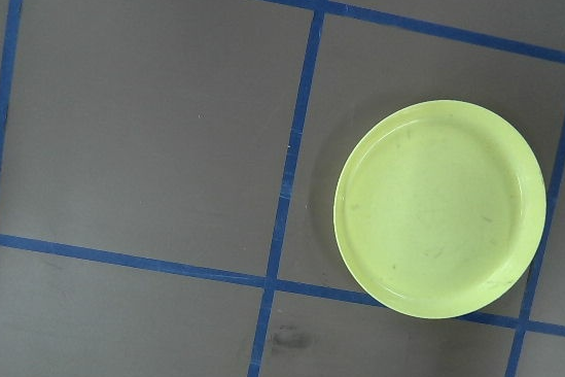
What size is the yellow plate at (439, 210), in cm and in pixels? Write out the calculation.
Actual size ~ 18.6 cm
Edges: (390, 308), (489, 110)
Apparent size = sqrt((489 - 390)**2 + (308 - 110)**2) = 221 px
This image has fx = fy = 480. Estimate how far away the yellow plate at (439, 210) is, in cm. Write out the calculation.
Distance from the camera = focal length * actual size / apparent size = 480 * 18.6 / 221 = 40.4 cm
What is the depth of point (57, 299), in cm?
41.0
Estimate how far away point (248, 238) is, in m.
0.414
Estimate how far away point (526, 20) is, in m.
0.405
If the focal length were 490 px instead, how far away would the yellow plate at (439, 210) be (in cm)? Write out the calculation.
Distance from the camera = focal length * actual size / apparent size = 490 * 18.6 / 221 = 41.2 cm
